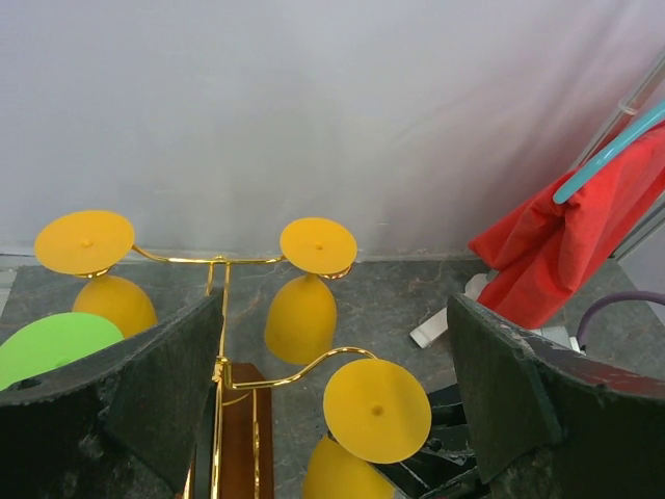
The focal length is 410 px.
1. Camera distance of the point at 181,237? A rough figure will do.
62 cm
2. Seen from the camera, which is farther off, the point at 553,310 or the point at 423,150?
The point at 423,150
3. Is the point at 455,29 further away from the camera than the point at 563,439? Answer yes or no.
Yes
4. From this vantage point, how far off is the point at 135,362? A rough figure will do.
9 cm
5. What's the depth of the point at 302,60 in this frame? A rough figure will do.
44 cm
